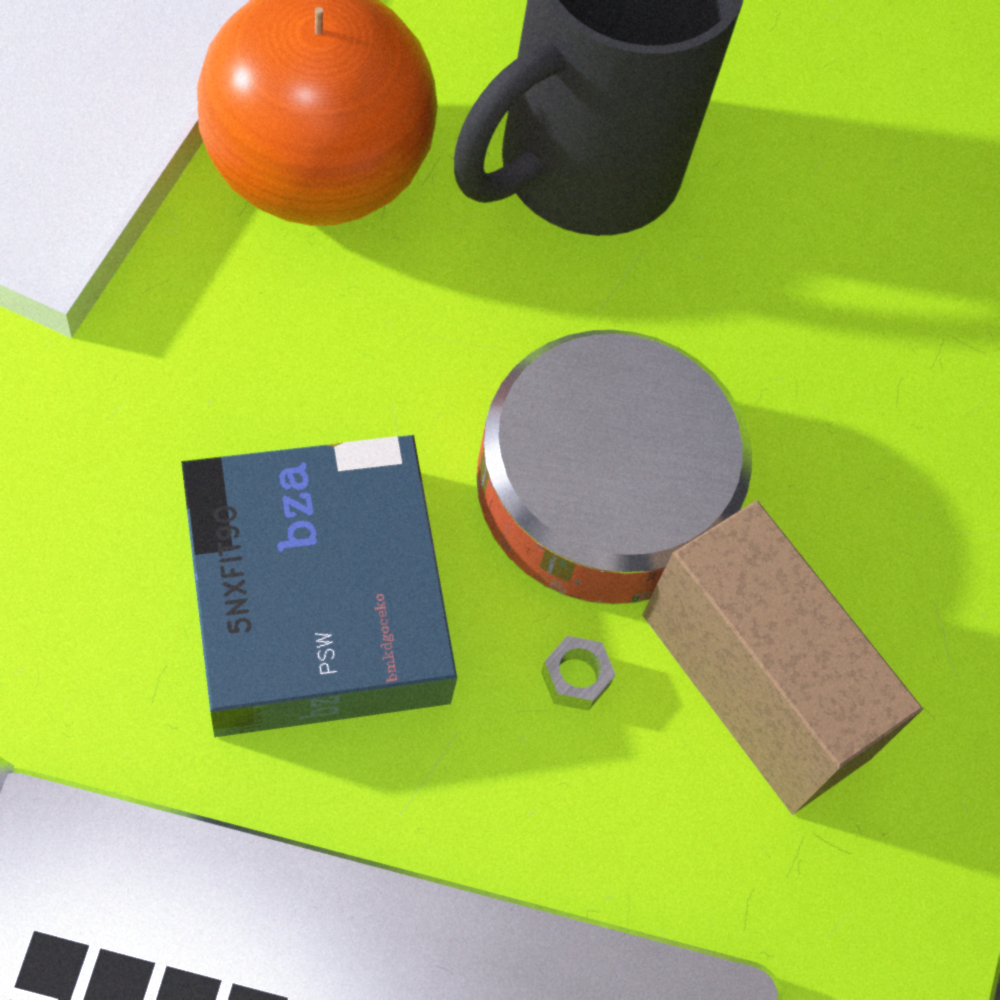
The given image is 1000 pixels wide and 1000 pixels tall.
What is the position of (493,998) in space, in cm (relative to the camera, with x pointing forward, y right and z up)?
(48.5, -0.2, -14.0)

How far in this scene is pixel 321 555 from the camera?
1.709 feet

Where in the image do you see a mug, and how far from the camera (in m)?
(598, 110), 0.550 m

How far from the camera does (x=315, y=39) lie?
0.54m

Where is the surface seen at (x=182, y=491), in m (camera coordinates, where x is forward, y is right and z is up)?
(0.554, -0.102, 0.003)

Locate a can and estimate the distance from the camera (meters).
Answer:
(609, 462), 0.534 meters

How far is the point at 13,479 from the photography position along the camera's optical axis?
549 millimetres

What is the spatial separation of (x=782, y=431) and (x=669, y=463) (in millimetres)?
67

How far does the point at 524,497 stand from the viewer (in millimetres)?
526

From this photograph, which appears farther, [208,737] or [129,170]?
[129,170]

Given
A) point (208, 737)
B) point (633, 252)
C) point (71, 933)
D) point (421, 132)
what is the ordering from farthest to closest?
point (633, 252) → point (421, 132) → point (208, 737) → point (71, 933)

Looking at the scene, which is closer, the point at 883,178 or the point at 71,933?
the point at 71,933

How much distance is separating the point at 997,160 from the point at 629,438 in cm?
20.9

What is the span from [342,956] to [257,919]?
2.6 cm

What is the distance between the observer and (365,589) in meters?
0.52

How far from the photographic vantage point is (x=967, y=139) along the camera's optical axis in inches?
25.48

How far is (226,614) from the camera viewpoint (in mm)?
510

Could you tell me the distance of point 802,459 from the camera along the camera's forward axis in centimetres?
58.2

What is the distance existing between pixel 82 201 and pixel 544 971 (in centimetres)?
30.0
